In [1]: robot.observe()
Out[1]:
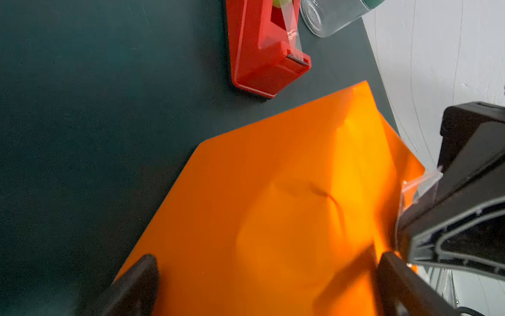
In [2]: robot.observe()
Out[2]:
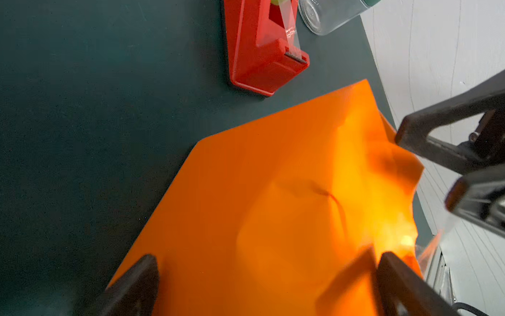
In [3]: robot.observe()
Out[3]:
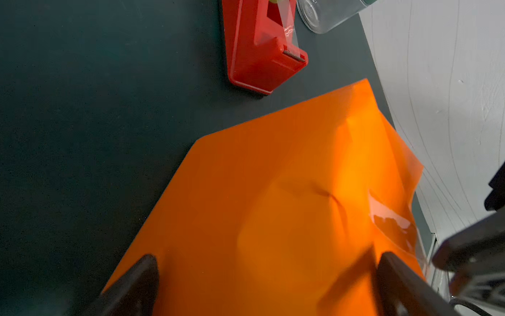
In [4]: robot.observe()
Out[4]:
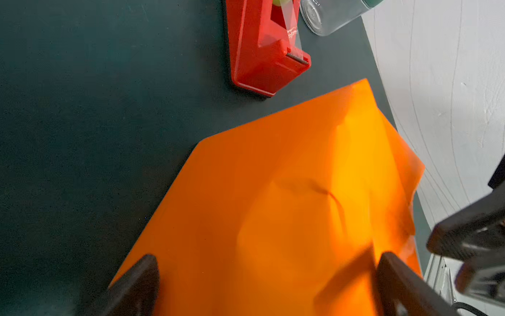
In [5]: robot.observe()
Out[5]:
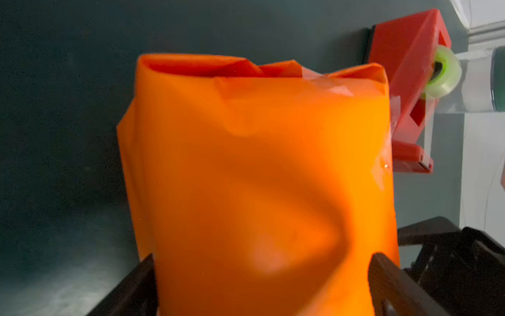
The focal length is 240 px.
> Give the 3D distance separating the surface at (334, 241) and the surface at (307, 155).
33 millimetres
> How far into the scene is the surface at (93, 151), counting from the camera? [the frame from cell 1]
155 millimetres
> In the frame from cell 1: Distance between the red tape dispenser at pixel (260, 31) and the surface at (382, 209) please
176 millimetres
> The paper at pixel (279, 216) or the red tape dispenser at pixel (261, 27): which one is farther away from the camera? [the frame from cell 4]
the red tape dispenser
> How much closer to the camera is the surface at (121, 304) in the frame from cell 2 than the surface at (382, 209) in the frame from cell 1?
26 millimetres
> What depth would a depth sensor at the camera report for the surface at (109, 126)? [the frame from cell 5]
122 millimetres
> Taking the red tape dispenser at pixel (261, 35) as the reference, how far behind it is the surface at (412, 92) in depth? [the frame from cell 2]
375 millimetres
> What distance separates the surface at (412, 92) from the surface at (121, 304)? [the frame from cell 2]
710 millimetres
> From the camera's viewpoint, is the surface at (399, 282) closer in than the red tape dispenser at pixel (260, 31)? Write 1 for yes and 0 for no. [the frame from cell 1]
1
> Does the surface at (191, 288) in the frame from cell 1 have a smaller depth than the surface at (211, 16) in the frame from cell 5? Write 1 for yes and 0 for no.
1
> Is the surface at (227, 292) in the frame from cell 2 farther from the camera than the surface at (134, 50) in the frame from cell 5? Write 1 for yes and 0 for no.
0
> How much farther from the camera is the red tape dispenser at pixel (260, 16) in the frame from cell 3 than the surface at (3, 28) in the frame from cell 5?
114 millimetres
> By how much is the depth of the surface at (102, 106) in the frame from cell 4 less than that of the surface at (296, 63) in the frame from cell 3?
54 millimetres
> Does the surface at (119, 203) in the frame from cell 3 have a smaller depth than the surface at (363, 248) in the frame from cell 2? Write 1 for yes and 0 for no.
0
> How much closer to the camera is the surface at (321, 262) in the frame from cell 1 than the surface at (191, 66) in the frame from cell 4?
132 millimetres
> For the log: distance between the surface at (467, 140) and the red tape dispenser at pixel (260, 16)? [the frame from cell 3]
614 millimetres
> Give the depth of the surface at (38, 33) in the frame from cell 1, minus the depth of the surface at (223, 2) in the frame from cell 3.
-98 millimetres
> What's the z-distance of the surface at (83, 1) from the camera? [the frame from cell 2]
164 millimetres
